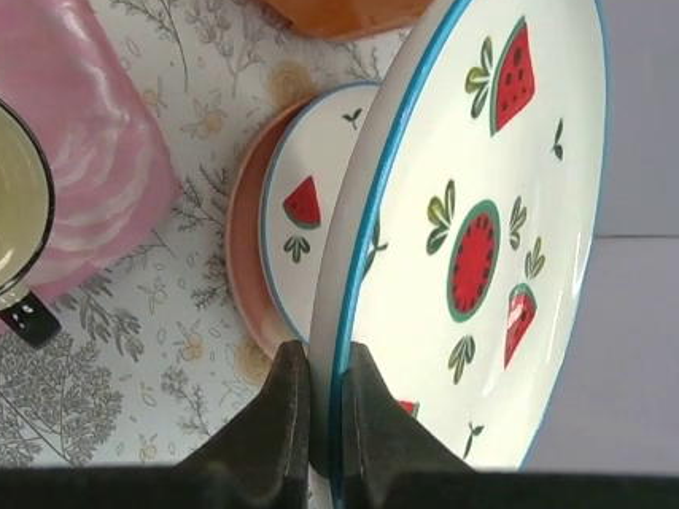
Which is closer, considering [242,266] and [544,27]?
[544,27]

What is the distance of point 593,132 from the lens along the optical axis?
25.9cm

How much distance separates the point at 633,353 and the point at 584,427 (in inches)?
3.30

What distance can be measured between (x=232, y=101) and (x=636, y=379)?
36.0 centimetres

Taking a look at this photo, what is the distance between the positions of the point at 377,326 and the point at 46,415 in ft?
0.815

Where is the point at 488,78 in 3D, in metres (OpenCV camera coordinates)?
(0.044, -0.052, 0.185)

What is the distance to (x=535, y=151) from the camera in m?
0.236

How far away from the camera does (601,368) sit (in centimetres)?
49.7

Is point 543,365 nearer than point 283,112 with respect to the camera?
Yes

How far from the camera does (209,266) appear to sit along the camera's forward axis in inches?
15.48

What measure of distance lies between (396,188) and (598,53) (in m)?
0.122

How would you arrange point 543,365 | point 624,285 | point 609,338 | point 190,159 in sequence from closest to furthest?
point 543,365, point 190,159, point 609,338, point 624,285

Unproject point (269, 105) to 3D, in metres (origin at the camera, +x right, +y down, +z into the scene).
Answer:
(-0.046, -0.098, 0.418)

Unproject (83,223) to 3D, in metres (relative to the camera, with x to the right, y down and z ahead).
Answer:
(-0.133, -0.016, 0.324)

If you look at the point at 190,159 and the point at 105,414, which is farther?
the point at 190,159

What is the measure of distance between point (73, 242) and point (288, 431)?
268mm

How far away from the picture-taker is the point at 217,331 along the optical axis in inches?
15.71

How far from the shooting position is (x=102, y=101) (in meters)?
0.315

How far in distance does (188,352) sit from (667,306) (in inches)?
15.63

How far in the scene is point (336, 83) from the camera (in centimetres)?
45.5

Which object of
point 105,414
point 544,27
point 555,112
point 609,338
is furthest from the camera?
point 609,338

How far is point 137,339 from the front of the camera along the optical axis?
36.5cm

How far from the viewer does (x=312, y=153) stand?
409 millimetres
